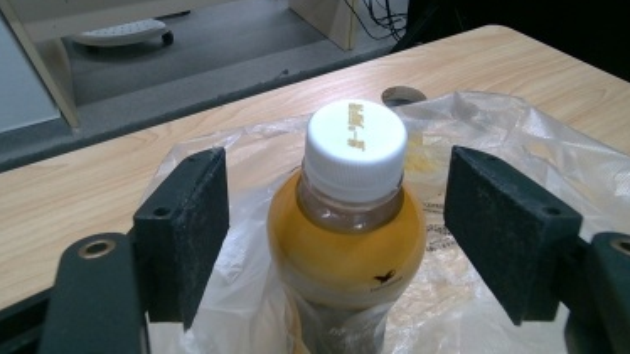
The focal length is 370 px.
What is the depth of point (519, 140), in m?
0.24
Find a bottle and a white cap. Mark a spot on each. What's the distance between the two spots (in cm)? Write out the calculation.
Bottle: pixel (346, 214), depth ~ 11.2 cm
White cap: pixel (352, 166), depth ~ 9.9 cm
Gap in the image plane ~ 1.5 cm
Depth gap = 11.2 - 9.9 = 1.3 cm
Distance = sqrt(gap in the image plane**2 + depth gap**2) = sqrt(1.5**2 + 1.3**2) = 2.0 cm
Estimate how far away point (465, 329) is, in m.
0.21
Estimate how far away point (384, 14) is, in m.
1.74
